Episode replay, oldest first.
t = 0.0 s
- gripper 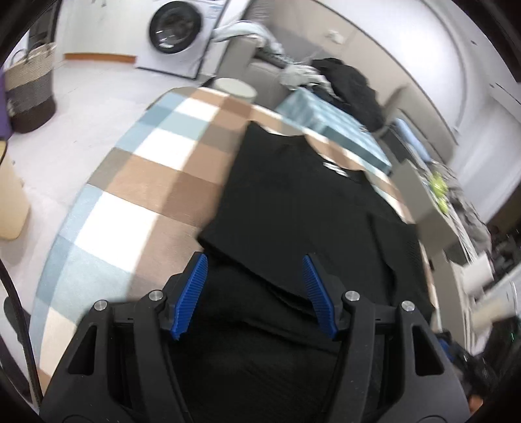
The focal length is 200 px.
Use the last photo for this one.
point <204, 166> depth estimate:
25.4 centimeters.
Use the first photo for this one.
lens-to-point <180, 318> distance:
6.5 centimeters.
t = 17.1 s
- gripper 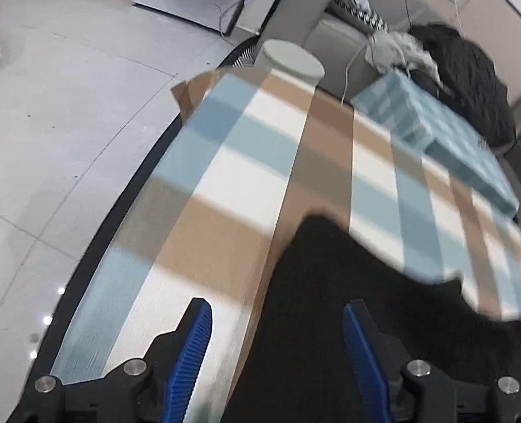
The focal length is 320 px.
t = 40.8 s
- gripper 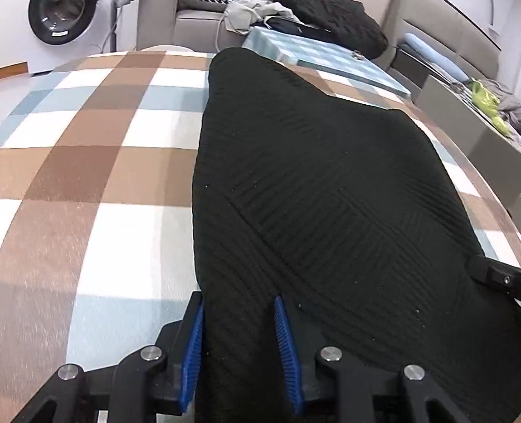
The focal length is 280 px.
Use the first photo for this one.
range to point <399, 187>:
94.4 centimeters.
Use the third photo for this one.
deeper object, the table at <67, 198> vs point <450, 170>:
Point <450, 170>.
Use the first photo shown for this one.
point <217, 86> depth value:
123.0 centimeters.
